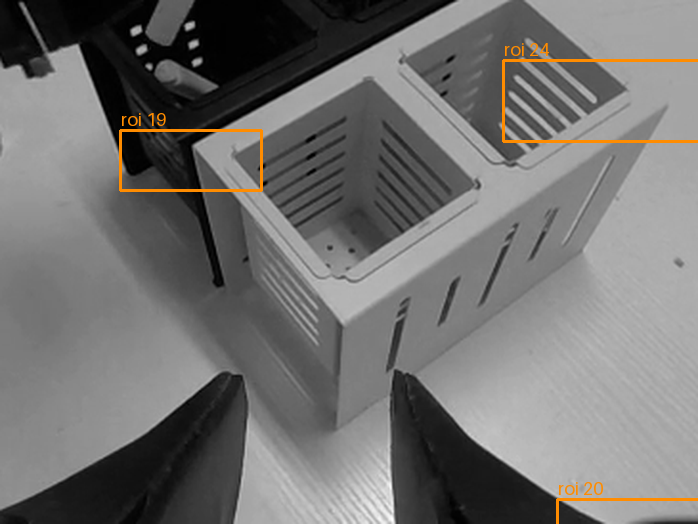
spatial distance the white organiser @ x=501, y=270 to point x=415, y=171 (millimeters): 66
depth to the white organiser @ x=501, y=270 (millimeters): 369
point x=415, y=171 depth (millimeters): 355
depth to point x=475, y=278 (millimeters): 349
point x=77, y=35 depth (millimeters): 283
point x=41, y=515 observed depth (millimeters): 78
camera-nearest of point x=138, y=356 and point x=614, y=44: point x=138, y=356
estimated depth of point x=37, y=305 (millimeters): 426
